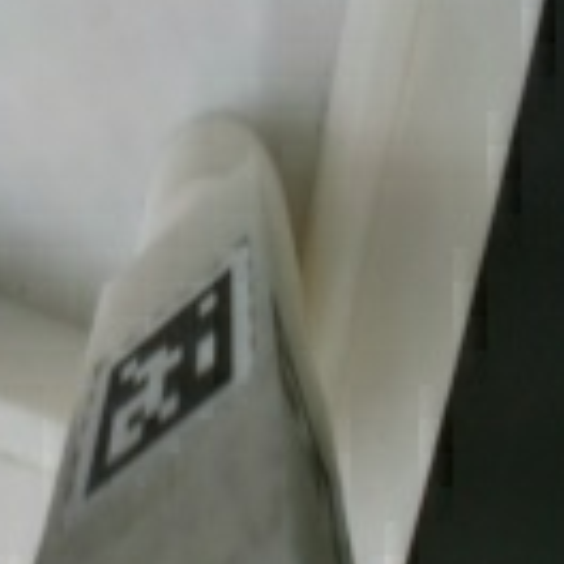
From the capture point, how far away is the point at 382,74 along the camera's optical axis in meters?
0.121

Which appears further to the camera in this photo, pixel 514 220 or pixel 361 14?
pixel 514 220

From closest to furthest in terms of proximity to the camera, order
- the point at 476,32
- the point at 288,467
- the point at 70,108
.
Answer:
the point at 288,467 → the point at 476,32 → the point at 70,108

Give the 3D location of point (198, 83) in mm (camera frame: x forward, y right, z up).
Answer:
(143, -18, 24)

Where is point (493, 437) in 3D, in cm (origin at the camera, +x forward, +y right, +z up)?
(17.0, 5.1, -2.1)

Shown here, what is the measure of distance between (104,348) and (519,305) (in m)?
0.110

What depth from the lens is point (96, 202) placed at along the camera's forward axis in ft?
0.477

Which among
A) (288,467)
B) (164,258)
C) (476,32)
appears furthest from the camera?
(476,32)

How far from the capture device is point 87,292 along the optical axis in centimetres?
14.9

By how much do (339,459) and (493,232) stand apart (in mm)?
50

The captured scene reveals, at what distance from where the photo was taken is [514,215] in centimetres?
15.8

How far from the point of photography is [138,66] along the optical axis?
0.140 meters

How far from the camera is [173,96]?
143 mm

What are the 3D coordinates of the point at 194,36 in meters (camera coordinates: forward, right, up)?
(0.141, -0.018, 0.029)

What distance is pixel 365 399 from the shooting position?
133 mm

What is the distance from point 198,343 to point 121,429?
0.47 inches

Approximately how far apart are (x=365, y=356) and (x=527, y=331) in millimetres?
53

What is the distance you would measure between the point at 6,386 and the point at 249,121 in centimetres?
5.9

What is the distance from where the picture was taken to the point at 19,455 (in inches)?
5.04

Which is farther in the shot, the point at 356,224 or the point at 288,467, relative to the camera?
the point at 356,224

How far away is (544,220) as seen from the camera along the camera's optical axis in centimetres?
15.9

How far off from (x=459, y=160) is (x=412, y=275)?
1.4 cm

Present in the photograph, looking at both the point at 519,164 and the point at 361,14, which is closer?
the point at 361,14
